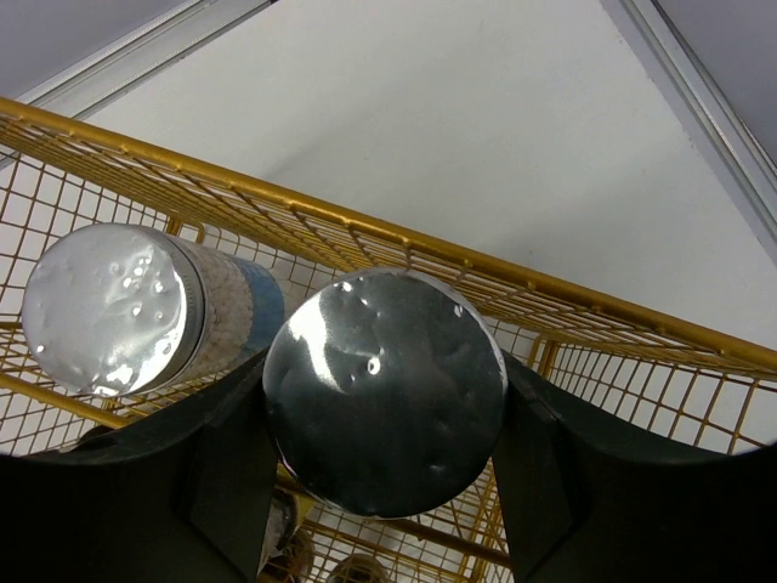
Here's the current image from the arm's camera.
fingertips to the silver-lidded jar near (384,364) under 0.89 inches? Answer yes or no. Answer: no
